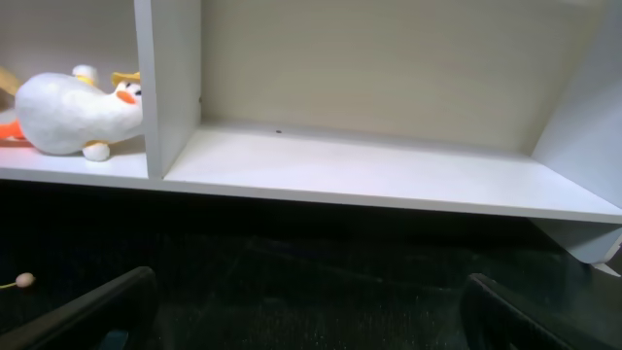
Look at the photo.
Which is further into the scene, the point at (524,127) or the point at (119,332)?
point at (524,127)

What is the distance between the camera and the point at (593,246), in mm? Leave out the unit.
414

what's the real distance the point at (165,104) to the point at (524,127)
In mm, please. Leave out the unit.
539

